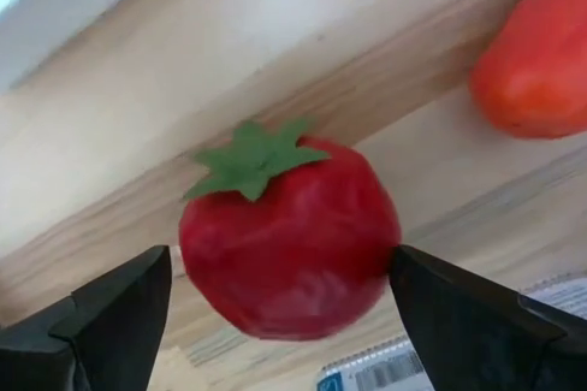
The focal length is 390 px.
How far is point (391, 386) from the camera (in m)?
0.147
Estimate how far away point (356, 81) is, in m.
0.146
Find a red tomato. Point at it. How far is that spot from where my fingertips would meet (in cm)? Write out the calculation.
Where the fingertips would meet: pixel (280, 266), depth ~ 11.0 cm
Red tomato: pixel (290, 248), depth ~ 10.4 cm
Ahead = object depth - fingertip depth = 10.4 - 11.0 = -0.6 cm
Right of the fingertips ~ 0.2 cm
Down from the fingertips ~ -0.6 cm
Straight-line distance = sqrt(ahead**2 + right**2 + down**2) = sqrt((-0.6)**2 + 0.2**2 + (-0.6)**2) = 0.9 cm
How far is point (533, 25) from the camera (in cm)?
11.1
